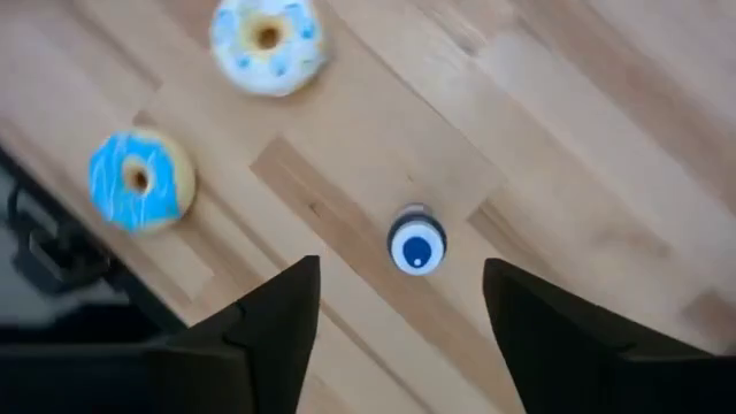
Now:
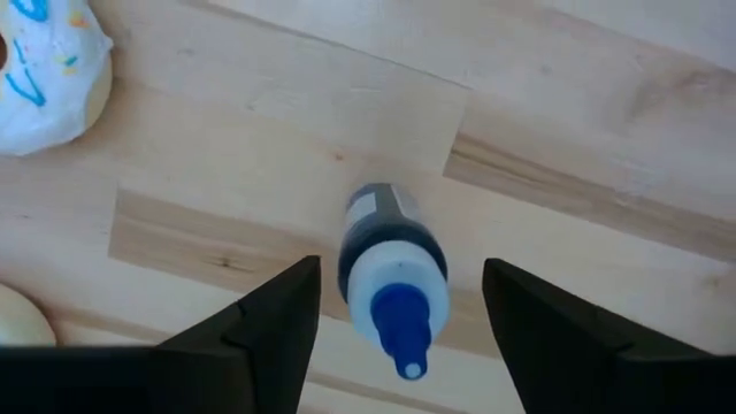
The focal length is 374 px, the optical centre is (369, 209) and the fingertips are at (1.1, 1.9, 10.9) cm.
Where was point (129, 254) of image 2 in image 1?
[260, 172]
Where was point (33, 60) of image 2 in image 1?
[292, 54]
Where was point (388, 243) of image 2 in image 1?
[419, 225]
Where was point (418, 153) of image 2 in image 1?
[455, 199]
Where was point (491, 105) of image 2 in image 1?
[513, 192]
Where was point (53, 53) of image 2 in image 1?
[301, 54]
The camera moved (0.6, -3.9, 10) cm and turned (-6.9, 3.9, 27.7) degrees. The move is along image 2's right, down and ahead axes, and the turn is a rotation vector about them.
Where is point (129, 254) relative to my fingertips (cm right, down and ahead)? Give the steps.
Same point in image 1: (260, 172)
Lens distortion: small
Corrected for the turn = (260, 172) rotated by (6.9, -3.9, -27.7) degrees = (216, 190)
Parallax in x = 216 - 129 = 87 px
Pixels from centre = 216 - 369 = -153 px
Depth = (focal length · move right - pixels from centre · move ahead) / parallax = (374 · 0.6 - (-153) · 10) / 87 = (224.4 - (-1530)) / 87 = 1754.4 / 87 = 20.2 cm
Right of the camera = (x - centre x) · depth / focal length = (129 - 369) · 20.2 / 374 = -13.0 cm
Down from the camera = (y - centre y) · depth / focal length = (254 - 209) · 20.2 / 374 = 2.4 cm
From the fingertips = (right, down, depth) - fingertips = (-13.0, 2.4, 20.2) - (1.1, 1.9, 10.9) = (-14.1, 0.5, 9.3) cm
Between the fingers? no
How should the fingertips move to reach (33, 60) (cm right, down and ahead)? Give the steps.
Same point in image 1: (292, 54)
Lens distortion: small
Corrected for the turn = (292, 54) rotated by (6.9, -3.9, -27.7) degrees = (181, 61)
Parallax in x = 181 - 33 = 148 px
Pixels from centre = 181 - 369 = -188 px
Depth = (focal length · move right - pixels from centre · move ahead) / parallax = (374 · 0.6 - (-188) · 10) / 148 = (224.4 - (-1880)) / 148 = 2104.4 / 148 = 14.2 cm
Right of the camera = (x - centre x) · depth / focal length = (33 - 369) · 14.2 / 374 = -12.8 cm
Down from the camera = (y - centre y) · depth / focal length = (60 - 209) · 14.2 / 374 = -5.7 cm
From the fingertips = (right, down, depth) - fingertips = (-12.8, -5.7, 14.2) - (1.1, 1.9, 10.9) = (-13.9, -7.6, 3.3) cm
Between the fingers? no
